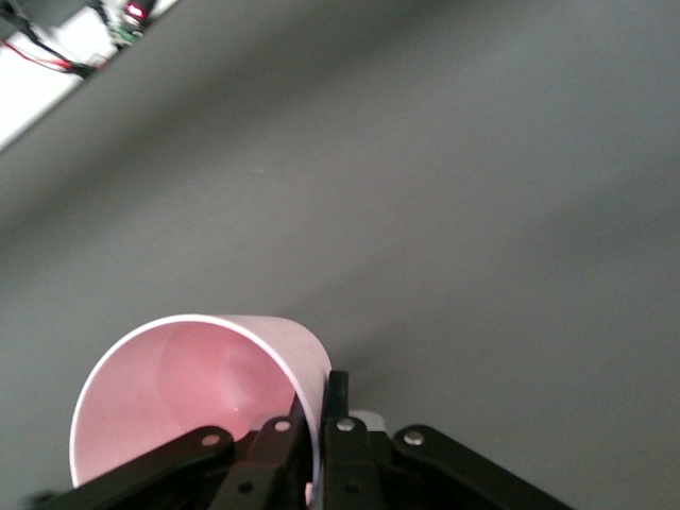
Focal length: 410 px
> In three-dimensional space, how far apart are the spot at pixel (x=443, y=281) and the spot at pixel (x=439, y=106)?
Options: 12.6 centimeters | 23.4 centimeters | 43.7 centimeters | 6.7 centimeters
23.4 centimeters
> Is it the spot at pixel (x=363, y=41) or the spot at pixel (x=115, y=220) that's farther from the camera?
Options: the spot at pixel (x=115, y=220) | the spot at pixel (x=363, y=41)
the spot at pixel (x=115, y=220)
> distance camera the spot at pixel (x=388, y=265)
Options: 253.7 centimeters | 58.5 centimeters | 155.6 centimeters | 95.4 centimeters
58.5 centimeters
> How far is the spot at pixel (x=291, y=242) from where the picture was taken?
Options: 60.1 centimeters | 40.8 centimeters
60.1 centimeters
